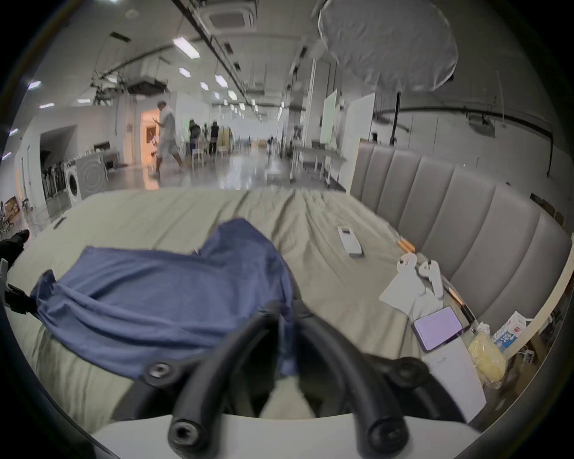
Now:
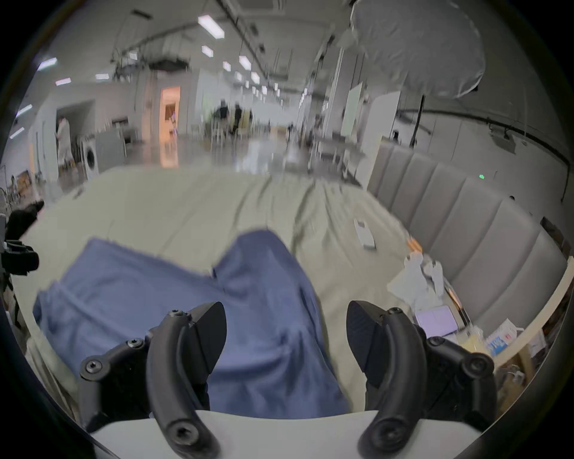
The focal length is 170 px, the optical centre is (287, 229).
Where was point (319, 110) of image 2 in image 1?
[297, 121]
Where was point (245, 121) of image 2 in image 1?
[226, 138]
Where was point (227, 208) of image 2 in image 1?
[201, 229]
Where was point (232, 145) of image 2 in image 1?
[214, 162]
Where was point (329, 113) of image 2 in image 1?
[306, 123]
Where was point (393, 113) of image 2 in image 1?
[370, 116]
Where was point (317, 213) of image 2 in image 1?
[297, 224]
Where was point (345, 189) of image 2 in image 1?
[326, 196]
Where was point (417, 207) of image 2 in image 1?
[403, 205]
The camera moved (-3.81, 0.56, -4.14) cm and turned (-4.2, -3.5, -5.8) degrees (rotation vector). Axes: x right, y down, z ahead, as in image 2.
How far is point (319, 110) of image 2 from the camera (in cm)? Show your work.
Same point in image 1: (297, 121)
Lens distortion: too large to triangulate
Depth by eye ~ 577.5 cm
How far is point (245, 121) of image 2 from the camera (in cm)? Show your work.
Same point in image 1: (226, 138)
Lens distortion: too large to triangulate
Depth by eye ~ 600.2 cm
